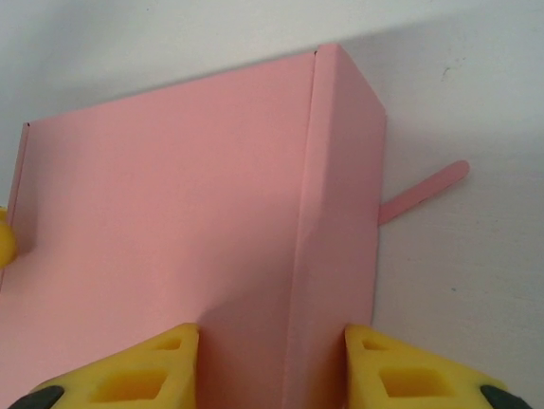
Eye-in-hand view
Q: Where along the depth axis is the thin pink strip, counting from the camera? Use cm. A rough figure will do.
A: 11 cm
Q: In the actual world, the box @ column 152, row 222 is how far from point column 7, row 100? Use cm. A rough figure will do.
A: 28 cm
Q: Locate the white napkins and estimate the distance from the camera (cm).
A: I can't tell, because I don't see any white napkins.
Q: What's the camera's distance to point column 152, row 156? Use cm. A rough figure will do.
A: 11 cm
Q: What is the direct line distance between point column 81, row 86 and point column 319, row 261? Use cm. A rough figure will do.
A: 22 cm
